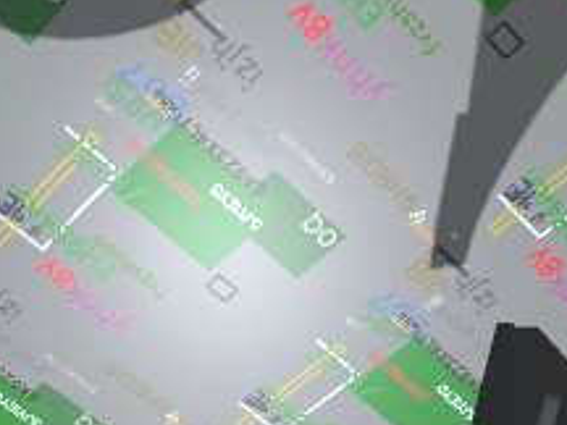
Query: What's the range from the camera to the spot at (145,69)?
1: 0.107 m
2: 0.026 m
3: 0.053 m
4: 0.219 m
Result: 1
Query: How far does the spot at (145,69) sit from the book at (353,156)?
1: 0.056 m
2: 0.092 m
3: 0.034 m
4: 0.020 m
Result: 3
Query: What distance is the spot at (450,66) from the camera at?
1: 0.055 m
2: 0.114 m
Result: 2
Query: What's the distance to the spot at (402,271) from the camera position?
1: 0.069 m
2: 0.128 m
Result: 2
